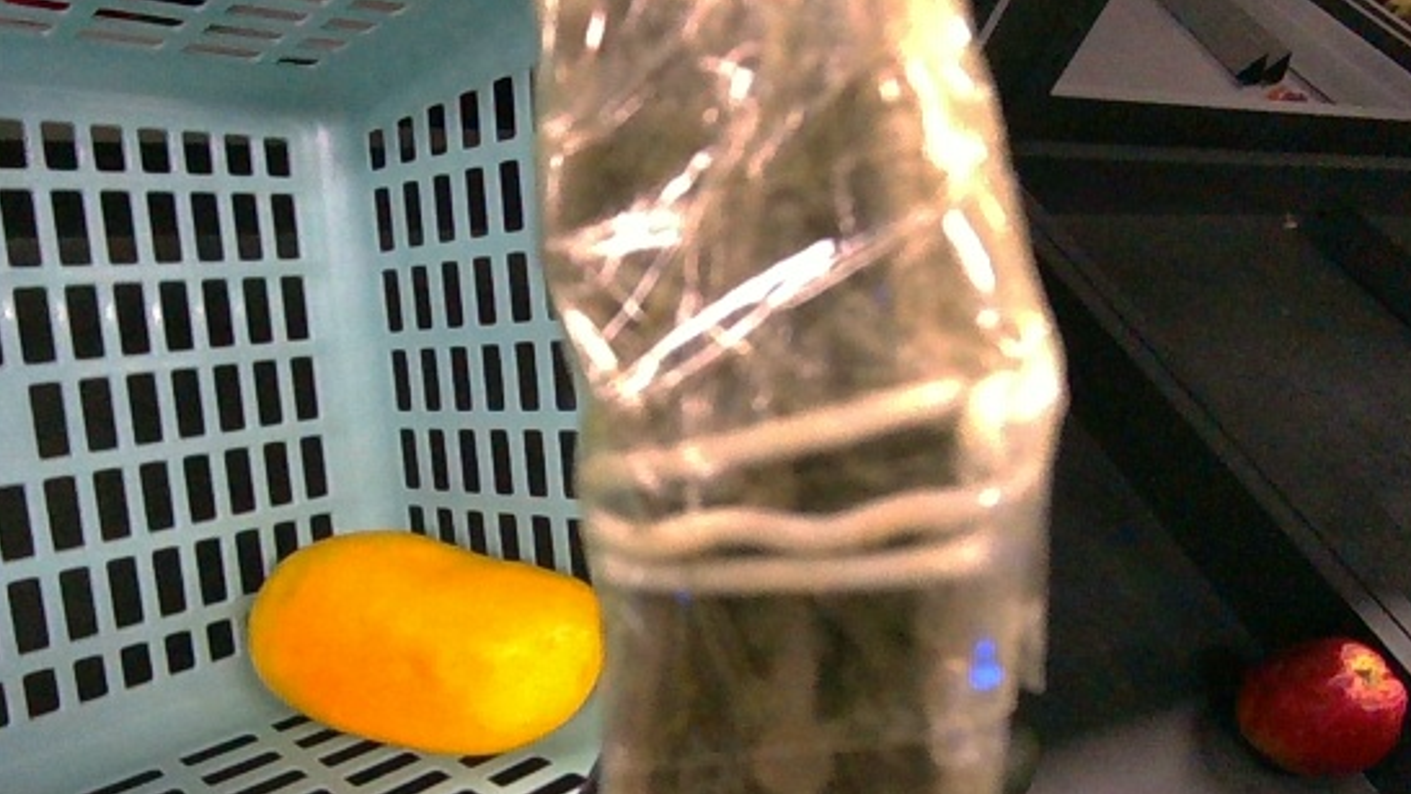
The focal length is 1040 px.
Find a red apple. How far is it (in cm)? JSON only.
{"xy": [1321, 704], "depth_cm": 64.2}
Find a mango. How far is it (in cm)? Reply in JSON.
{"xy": [422, 637], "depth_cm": 28.4}
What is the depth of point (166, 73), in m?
0.287
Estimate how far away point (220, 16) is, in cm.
26.0
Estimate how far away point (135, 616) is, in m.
0.309
